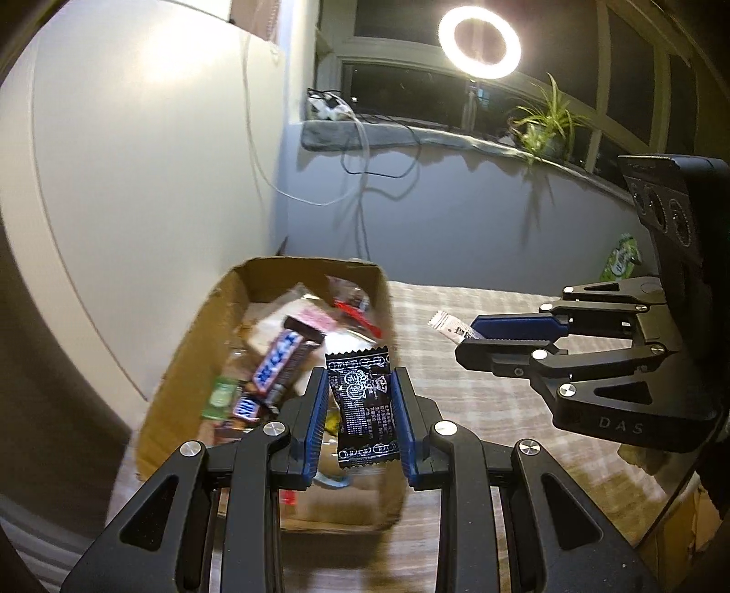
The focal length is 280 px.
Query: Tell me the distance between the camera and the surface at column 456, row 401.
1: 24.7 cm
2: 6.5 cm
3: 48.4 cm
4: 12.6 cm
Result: 1
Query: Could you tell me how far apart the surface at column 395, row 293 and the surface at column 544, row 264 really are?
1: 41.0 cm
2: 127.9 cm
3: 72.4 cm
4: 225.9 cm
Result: 3
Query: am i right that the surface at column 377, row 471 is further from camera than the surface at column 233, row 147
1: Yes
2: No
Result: 2
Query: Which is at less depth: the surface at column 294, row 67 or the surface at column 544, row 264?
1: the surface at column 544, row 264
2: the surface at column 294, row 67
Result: 2
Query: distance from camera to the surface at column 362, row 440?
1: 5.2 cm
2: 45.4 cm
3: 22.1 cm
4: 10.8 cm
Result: 4
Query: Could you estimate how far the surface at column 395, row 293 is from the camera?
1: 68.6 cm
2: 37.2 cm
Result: 2
